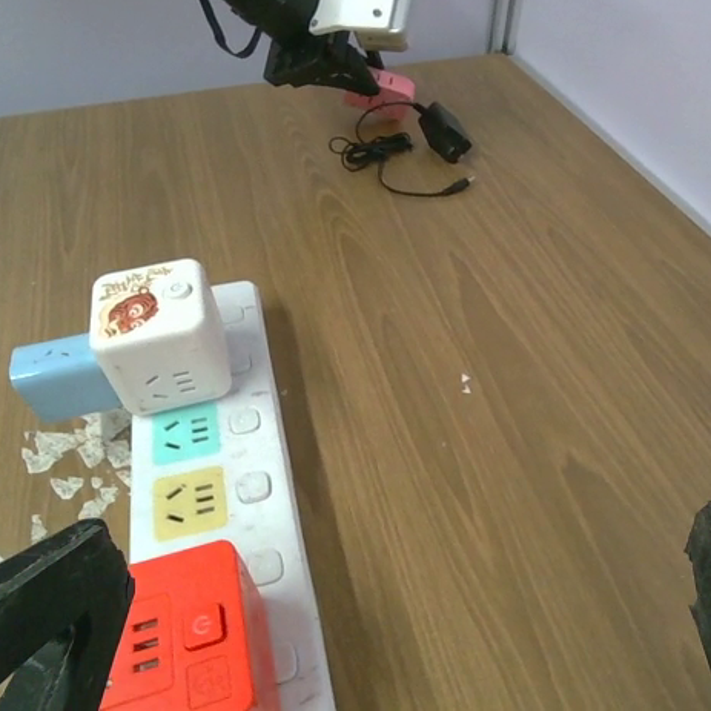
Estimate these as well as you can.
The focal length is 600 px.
range the white cube @ <160, 332> to the glossy red block @ <191, 642> - 14.6cm
the blue plug @ <56, 376> physical width - 4.1cm
